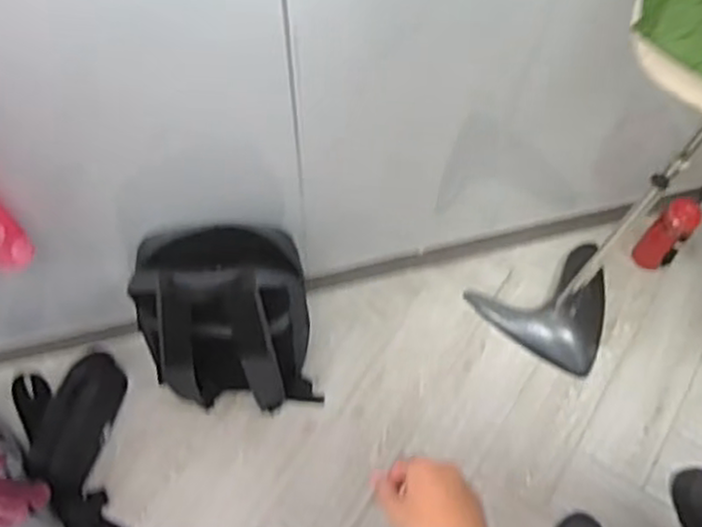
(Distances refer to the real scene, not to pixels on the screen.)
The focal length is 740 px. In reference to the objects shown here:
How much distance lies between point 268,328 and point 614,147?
3.077ft

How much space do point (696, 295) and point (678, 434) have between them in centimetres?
32.2

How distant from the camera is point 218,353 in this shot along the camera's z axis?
4.816 feet

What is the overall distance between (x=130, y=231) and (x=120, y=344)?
26.8cm

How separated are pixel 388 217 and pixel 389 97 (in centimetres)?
27.1

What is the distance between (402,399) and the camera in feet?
5.130

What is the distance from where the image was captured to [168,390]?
152.2cm

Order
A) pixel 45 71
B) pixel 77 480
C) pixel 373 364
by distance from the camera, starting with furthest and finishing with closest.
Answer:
pixel 373 364
pixel 77 480
pixel 45 71

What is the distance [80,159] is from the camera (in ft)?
4.243

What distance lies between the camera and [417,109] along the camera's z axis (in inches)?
65.29

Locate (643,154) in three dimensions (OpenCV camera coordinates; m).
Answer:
(0.674, -0.251, 1.691)

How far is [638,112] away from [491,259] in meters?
0.465

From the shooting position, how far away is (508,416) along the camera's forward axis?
1.554m

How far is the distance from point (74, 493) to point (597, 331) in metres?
1.136

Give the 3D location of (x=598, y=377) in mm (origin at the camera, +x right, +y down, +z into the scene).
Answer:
(537, 248, 1592)

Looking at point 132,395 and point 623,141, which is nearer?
point 132,395

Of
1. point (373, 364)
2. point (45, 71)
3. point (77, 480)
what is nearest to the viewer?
point (45, 71)

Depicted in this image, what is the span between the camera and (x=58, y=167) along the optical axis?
4.233ft

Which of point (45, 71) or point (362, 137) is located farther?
point (362, 137)

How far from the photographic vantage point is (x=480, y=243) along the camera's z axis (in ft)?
5.753

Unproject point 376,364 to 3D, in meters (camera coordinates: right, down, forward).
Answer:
(0.056, 0.219, 1.589)

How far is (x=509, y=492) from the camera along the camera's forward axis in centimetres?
148.7

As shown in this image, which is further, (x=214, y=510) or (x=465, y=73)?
(x=465, y=73)
